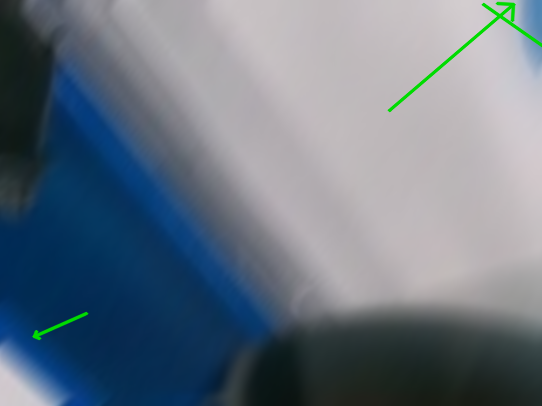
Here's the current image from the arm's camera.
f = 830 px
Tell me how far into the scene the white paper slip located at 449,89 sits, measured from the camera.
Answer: Roughly 17.6cm
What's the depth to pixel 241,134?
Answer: Roughly 20.1cm
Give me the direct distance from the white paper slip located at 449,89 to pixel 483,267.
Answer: Roughly 5.4cm
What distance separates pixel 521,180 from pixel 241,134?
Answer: Roughly 6.7cm
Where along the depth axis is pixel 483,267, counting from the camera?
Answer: Roughly 20.7cm
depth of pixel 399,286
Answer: Roughly 21.9cm
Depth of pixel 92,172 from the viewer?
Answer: Roughly 20.1cm
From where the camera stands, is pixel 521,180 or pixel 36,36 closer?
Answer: Pixel 36,36
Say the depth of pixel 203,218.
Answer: Roughly 20.6cm
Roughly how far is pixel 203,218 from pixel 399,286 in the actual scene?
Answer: Roughly 5.5cm
